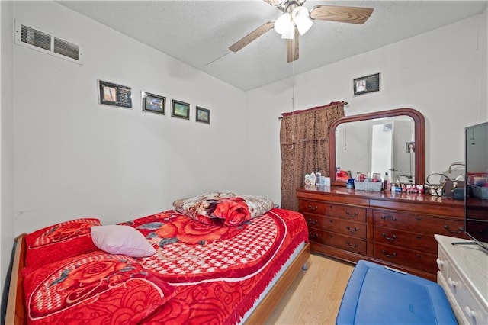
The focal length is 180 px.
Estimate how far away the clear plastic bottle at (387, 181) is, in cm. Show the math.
Opposite edges: (387, 172), (386, 191)
True span ≈ 22.3 cm
Span in the image = √((387 - 386)² + (191 - 172)²) = 19 px
Depth = focal length × true span / span in the image = 180 × 22.3 / 19 = 211.3 cm
